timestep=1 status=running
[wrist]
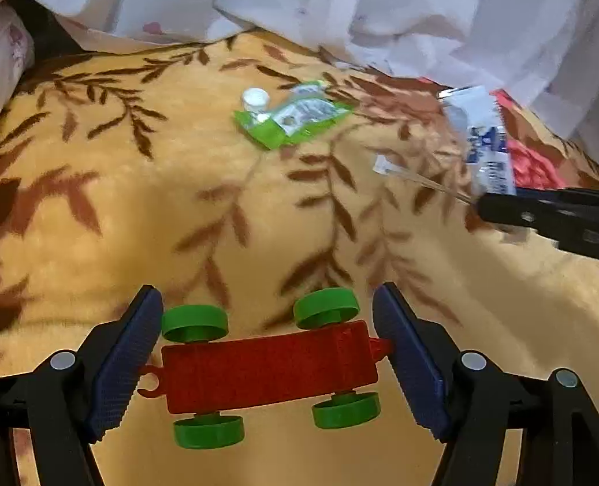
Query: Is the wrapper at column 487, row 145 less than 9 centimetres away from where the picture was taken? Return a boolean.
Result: False
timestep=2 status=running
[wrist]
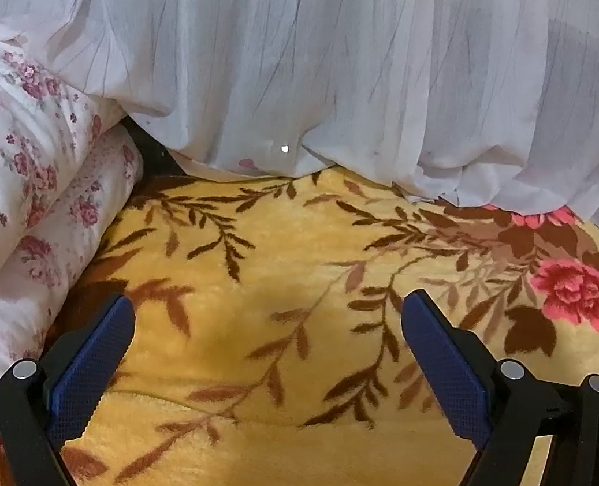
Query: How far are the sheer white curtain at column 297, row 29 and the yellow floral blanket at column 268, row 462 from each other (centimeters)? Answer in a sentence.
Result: My estimate is 52.3 centimetres.
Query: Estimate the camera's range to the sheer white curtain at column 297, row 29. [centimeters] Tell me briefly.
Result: Close to 44.4 centimetres.
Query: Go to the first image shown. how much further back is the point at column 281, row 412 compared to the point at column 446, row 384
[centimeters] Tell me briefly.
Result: Something like 13.1 centimetres.
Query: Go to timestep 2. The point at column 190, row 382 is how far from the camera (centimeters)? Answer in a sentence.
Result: That's 32.4 centimetres.
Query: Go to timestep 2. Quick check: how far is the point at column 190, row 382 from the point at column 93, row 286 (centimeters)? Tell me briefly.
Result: Best guess: 19.2 centimetres.
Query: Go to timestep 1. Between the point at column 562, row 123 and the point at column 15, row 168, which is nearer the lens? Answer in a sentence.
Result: The nearer one is the point at column 15, row 168.
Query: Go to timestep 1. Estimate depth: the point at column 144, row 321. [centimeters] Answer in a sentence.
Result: The depth is 9.1 centimetres.
